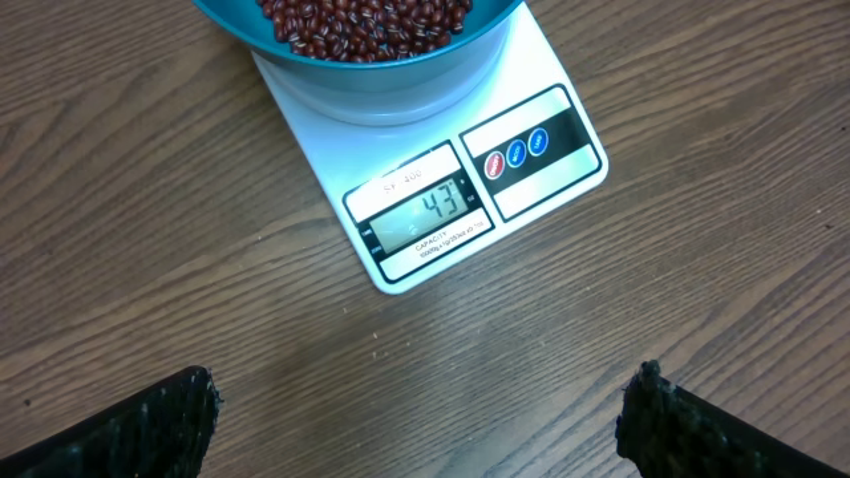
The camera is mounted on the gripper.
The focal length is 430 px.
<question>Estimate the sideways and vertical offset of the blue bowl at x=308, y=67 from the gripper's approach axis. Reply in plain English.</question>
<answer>The gripper should go 4.3 centimeters left and 6.0 centimeters up.</answer>
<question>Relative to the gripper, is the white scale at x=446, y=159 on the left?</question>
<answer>No.</answer>
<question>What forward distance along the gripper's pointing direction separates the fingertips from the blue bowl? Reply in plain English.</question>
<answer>9.9 centimeters ahead.</answer>
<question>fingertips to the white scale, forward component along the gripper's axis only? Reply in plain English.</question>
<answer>The white scale is 16.1 centimeters ahead.</answer>
